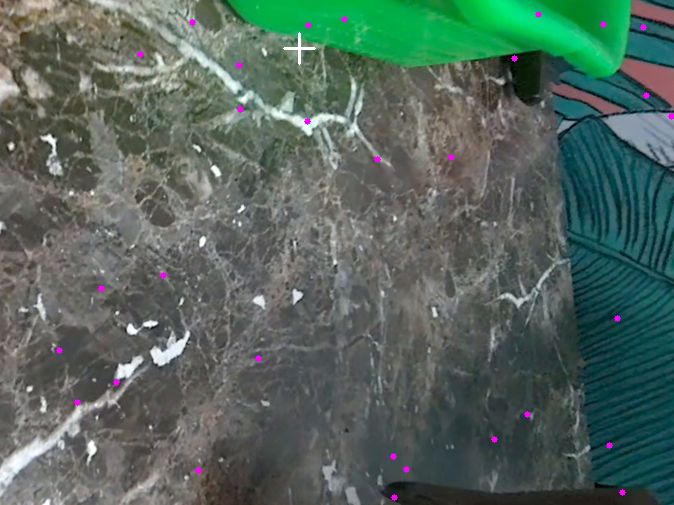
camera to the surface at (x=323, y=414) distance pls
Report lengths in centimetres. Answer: about 29.6 cm
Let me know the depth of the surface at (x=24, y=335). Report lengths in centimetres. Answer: about 16.0 cm
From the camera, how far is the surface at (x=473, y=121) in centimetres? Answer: about 50.7 cm
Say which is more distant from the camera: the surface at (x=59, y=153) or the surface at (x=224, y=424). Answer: the surface at (x=224, y=424)
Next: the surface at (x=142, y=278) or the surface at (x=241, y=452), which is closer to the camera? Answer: the surface at (x=142, y=278)
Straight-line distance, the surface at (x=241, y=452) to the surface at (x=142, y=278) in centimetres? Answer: about 8.2 cm
